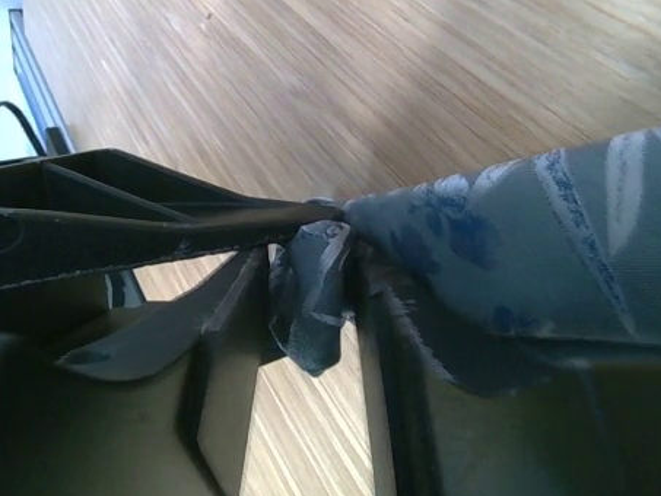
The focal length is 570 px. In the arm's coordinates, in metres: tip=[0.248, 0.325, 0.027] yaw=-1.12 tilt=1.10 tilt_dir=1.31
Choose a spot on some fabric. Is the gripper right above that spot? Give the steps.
Fabric: pixel (641, 237)
Spot straight below the gripper: (358, 243)
Error right in the image ≈ 0.082 m
Error up in the image ≈ 0.029 m
Image right, in the arm's axes = (cos(yaw), sin(yaw)) = (cos(-1.12), sin(-1.12)) = (0.436, -0.900)
Image up, in the arm's axes = (-sin(yaw), cos(yaw)) = (0.900, 0.436)
Move = error right · image right + error up · image up = 0.082 · (0.436, -0.900) + 0.029 · (0.900, 0.436) = (0.062, -0.061) m
Target = tip + move = (0.248, 0.325) + (0.062, -0.061) = (0.310, 0.264) m
Length of the move = √(0.062² + (-0.061)²) = 0.087 m
Lined up (within 0.02 m)? 0.087 ≥ 0.02, so no
